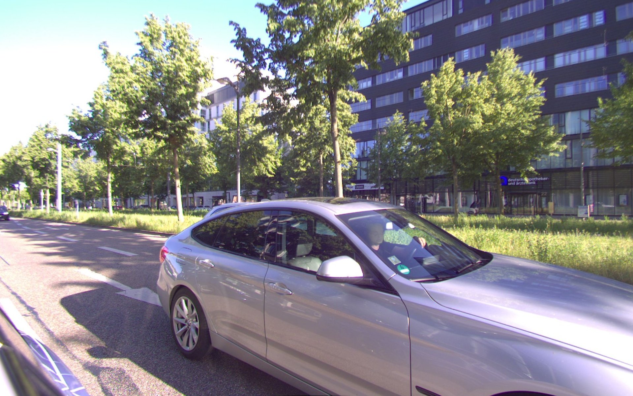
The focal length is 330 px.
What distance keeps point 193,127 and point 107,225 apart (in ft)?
32.0

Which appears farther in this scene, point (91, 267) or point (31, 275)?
point (91, 267)

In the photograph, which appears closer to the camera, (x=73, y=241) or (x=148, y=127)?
(x=73, y=241)

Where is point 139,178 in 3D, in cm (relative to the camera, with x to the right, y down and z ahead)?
(-2395, -254, 4577)

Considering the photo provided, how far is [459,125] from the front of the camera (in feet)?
57.1

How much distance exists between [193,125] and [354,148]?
48.4ft

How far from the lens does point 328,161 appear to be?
27433mm

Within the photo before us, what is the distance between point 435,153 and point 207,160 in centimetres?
3063

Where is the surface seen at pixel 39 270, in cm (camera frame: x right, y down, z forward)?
(-633, 167, 765)

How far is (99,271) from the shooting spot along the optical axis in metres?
7.51

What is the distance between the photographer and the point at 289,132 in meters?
11.8

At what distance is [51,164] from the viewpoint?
1364 inches

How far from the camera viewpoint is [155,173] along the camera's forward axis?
43296mm

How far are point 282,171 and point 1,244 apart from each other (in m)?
33.5

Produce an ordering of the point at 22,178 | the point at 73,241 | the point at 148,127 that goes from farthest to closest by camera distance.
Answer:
the point at 22,178
the point at 148,127
the point at 73,241

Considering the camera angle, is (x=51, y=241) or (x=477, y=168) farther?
(x=477, y=168)

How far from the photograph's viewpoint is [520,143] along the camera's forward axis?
25.2 meters

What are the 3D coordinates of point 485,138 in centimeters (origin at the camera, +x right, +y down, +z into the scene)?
(949, -312, 1798)

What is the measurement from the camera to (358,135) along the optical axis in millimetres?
52213

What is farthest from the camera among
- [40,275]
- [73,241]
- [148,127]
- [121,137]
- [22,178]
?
[22,178]

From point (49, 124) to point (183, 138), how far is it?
31.5 meters

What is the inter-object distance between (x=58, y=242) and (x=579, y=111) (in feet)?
148

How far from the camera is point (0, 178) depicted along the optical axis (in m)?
48.2
